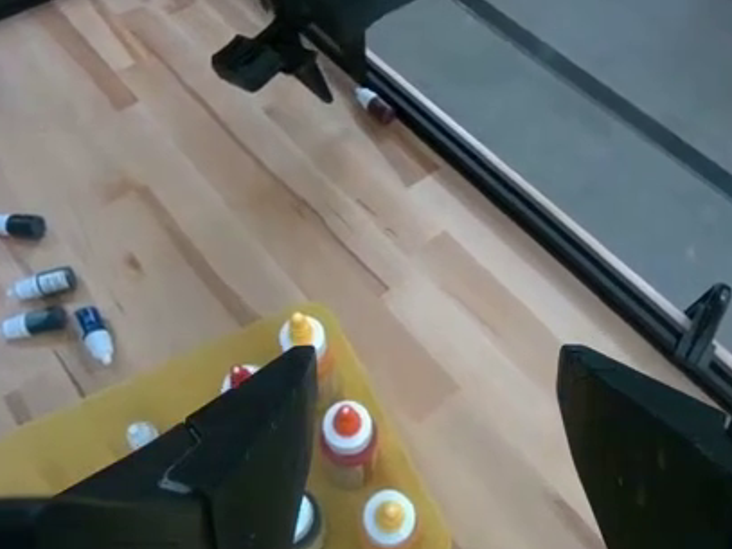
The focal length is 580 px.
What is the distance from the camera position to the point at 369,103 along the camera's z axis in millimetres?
563

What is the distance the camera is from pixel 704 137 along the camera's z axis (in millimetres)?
1711

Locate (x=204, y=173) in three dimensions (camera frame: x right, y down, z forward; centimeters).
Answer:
(-14.6, -9.1, 53.9)

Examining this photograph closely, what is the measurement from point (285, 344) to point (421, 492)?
14.4cm

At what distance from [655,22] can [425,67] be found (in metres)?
0.86

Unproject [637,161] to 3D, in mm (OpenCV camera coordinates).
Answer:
(793, -331, 1665)

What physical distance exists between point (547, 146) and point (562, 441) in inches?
55.85

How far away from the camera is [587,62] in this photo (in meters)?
1.87

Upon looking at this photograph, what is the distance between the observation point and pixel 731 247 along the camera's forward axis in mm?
1515

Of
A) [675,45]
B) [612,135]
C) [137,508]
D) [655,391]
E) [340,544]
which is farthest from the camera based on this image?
[675,45]

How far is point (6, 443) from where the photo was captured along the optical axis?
0.42m

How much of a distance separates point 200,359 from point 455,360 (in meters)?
0.19

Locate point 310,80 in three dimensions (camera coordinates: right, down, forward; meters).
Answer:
(-0.048, -0.168, 0.509)

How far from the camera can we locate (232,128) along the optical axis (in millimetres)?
565

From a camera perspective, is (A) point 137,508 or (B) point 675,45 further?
(B) point 675,45

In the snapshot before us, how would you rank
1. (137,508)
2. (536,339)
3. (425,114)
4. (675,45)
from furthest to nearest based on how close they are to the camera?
1. (675,45)
2. (425,114)
3. (536,339)
4. (137,508)

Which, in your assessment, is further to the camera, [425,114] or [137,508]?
[425,114]

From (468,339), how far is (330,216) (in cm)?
16.1

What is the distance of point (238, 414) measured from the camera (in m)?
0.08

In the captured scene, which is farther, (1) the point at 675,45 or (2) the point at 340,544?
(1) the point at 675,45

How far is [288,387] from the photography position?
0.09 meters

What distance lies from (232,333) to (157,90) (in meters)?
0.29

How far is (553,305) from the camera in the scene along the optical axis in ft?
1.54
